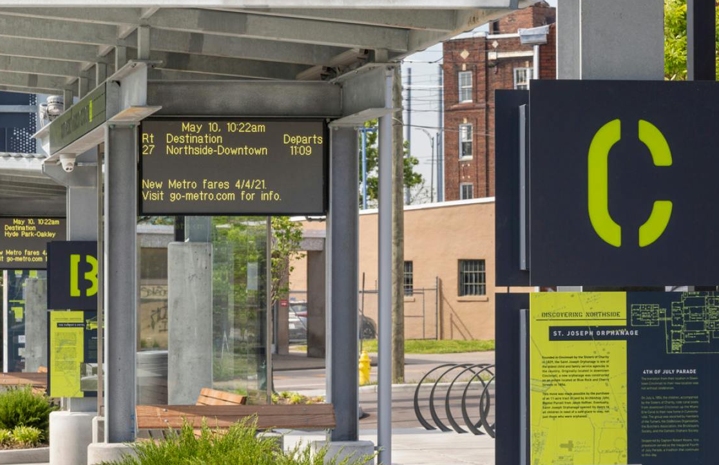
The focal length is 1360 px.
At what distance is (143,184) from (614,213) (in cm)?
598

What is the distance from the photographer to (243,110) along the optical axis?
11095 millimetres

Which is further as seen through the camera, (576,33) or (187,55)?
(187,55)

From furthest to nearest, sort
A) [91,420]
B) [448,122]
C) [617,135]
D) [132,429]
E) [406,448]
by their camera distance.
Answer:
[448,122]
[406,448]
[91,420]
[132,429]
[617,135]

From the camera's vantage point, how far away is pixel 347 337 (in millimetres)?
11517

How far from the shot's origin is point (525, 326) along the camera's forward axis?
578 centimetres

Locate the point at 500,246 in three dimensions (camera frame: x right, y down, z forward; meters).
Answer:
(0.60, 0.06, 5.79)

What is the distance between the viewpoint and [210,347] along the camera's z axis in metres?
14.6

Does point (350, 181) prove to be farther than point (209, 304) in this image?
No

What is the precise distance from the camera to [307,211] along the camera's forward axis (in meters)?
11.0

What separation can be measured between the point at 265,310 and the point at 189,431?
541cm

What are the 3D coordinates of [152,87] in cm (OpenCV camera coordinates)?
(-167, -117, 1105)

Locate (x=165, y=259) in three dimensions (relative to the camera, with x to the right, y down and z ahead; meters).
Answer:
(-2.26, 0.32, 15.90)

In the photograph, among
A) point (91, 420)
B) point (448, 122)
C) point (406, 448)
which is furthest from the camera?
point (448, 122)

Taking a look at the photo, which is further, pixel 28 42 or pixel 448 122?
pixel 448 122

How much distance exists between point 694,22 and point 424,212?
162 ft

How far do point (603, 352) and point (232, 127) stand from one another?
5.98 metres

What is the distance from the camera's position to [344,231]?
11490mm

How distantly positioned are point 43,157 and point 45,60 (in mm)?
4560

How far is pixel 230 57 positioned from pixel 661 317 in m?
6.45

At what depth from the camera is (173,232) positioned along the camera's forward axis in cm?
1581

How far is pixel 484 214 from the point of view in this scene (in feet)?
173

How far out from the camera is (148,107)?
33.9 feet
